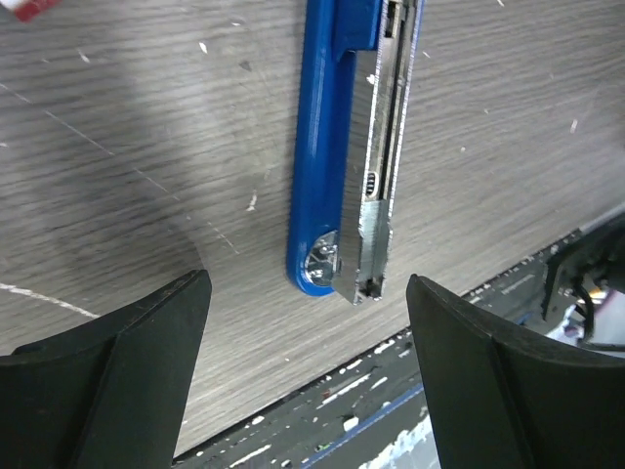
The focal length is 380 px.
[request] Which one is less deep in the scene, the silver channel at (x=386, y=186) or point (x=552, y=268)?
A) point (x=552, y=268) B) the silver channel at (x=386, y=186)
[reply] B
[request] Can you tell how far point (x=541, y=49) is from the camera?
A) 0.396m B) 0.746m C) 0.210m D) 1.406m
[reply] C
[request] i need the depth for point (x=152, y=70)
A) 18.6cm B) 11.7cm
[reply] B
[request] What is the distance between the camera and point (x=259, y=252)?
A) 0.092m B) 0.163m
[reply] B
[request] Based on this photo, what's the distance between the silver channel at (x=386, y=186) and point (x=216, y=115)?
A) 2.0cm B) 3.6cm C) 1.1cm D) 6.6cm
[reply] D
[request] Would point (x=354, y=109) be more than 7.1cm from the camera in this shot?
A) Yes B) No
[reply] A
